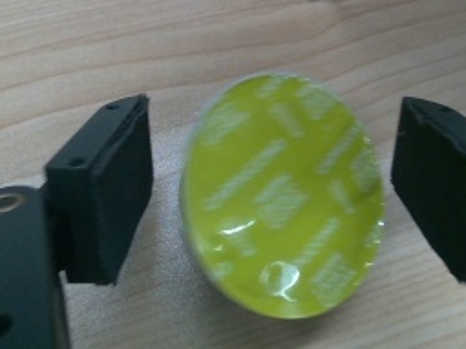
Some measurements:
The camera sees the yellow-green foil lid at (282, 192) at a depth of 0.086 metres.
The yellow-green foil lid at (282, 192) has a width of 0.045 metres.
